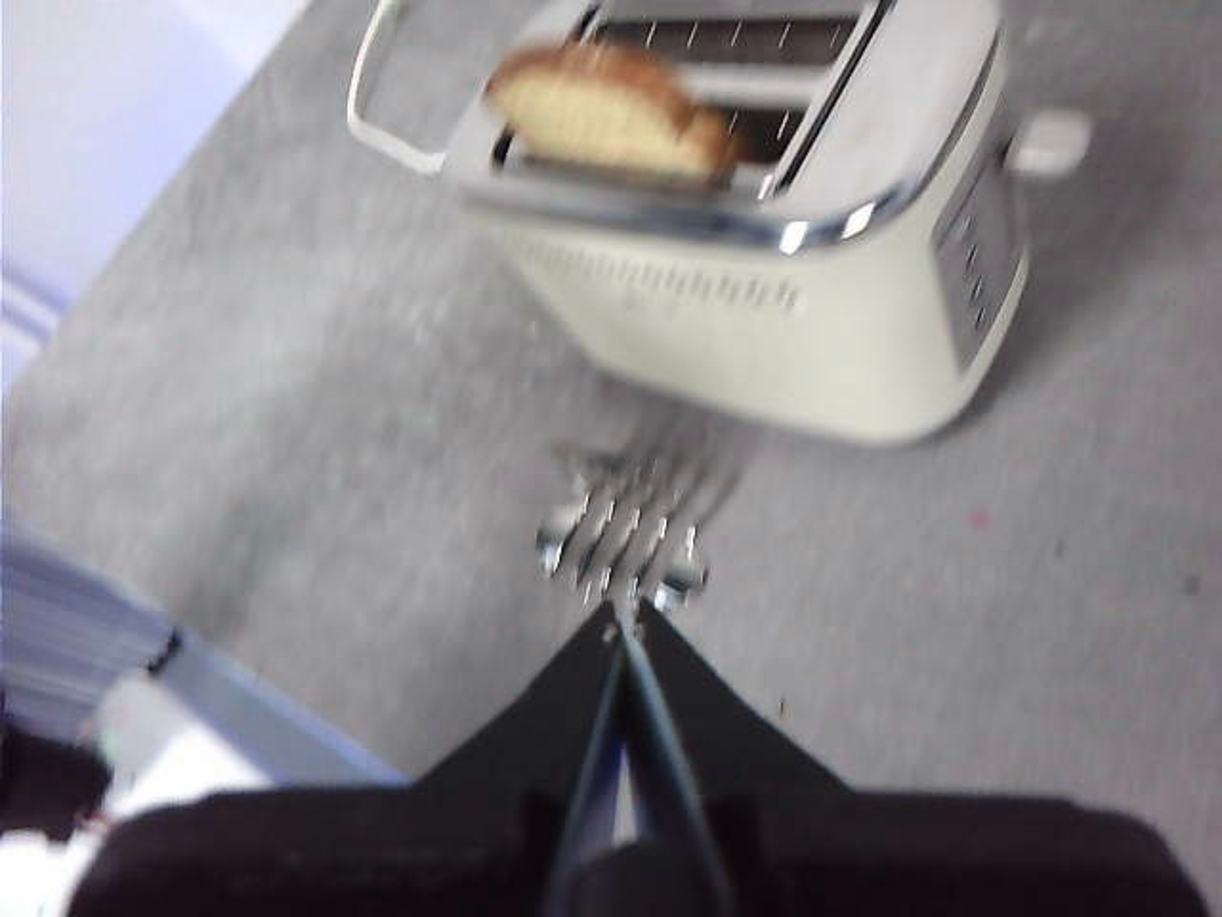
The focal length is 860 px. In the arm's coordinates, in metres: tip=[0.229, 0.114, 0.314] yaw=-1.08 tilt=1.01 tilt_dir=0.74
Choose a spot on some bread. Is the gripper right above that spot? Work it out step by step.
Bread: at (608, 106)
Where the gripper would land: (890, 914)
Offset right in the picture ≈ -0.043 m
Offset up in the picture ≈ 0.263 m
Picture right, in the arm's axes = (cos(yaw), sin(yaw)) = (cos(-1.08), sin(-1.08)) = (0.471, -0.882)
Picture up, in the arm's axes = (-sin(yaw), cos(yaw)) = (0.882, 0.471)
Move = offset right * picture right + offset up * picture up = -0.043 * (0.471, -0.882) + 0.263 * (0.882, 0.471) = (0.212, 0.162) m
Target = tip + move = (0.229, 0.114) + (0.212, 0.162) = (0.441, 0.276) m
Distance to move = sqrt(0.212^2 + 0.162^2) = 0.267 m
Lined up (within 0.02 m)? 0.267 >= 0.02, so no
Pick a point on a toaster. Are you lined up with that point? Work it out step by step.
Toaster: at (833, 291)
Where the gripper would land: (890, 914)
Offset right in the picture ≈ 0.028 m (measured in the arm's xy plane; from this camera angle, the point appears left of the landing spot)
Offset up in the picture ≈ 0.199 m
Picture right, in the arm's axes = (cos(yaw), sin(yaw)) = (cos(-1.08), sin(-1.08)) = (0.471, -0.882)
Picture up, in the arm's axes = (-sin(yaw), cos(yaw)) = (0.882, 0.471)
Move = offset right * picture right + offset up * picture up = 0.028 * (0.471, -0.882) + 0.199 * (0.882, 0.471) = (0.189, 0.069) m
Target = tip + move = (0.229, 0.114) + (0.189, 0.069) = (0.418, 0.183) m
Distance to move = sqrt(0.189^2 + 0.069^2) = 0.201 m
Lined up (within 0.02 m)? 0.201 >= 0.02, so no
